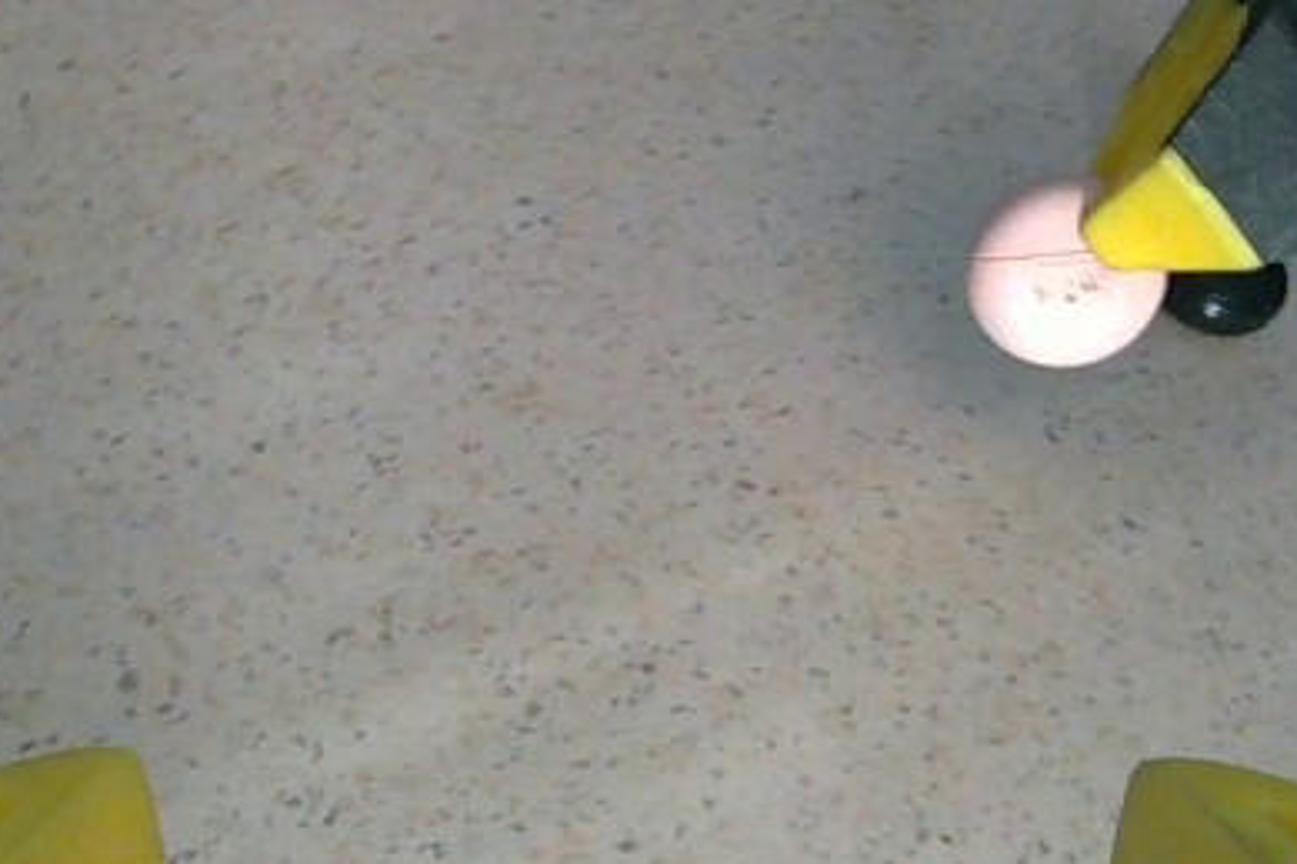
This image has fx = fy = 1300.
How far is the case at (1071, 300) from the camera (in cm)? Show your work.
True size ~ 4.7 cm
Edge pixels: (995, 217), (1119, 352)
Apparent size = sqrt((1119 - 995)**2 + (352 - 217)**2) = 183 px
Depth = focal length * true size / apparent size = 1300 * 4.7 / 183 = 33.4 cm
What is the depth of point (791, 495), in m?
0.34
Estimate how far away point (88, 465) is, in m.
0.30
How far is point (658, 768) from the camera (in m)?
0.29
